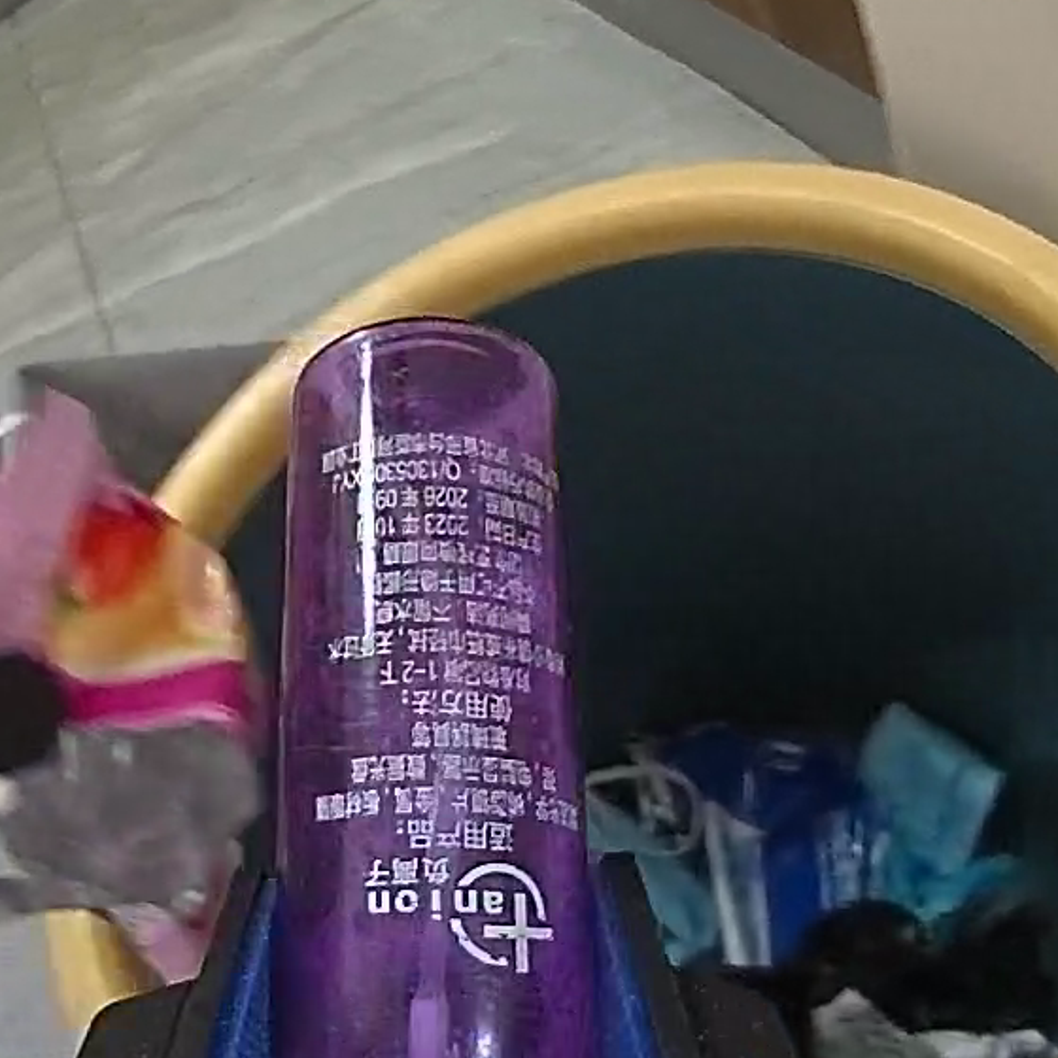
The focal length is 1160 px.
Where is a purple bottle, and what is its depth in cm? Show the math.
Position in the image: (433, 983)
Edge pixels: (282, 915), (590, 915)
Size in pixels = 590 - 282 = 308 px
Real size: about 2.9 cm
Depth = focal length * real size / size in pixels = 1160 * 2.9 / 308 = 10.9 cm
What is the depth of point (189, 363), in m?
0.463
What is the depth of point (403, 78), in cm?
84.3
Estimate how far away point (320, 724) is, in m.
0.113
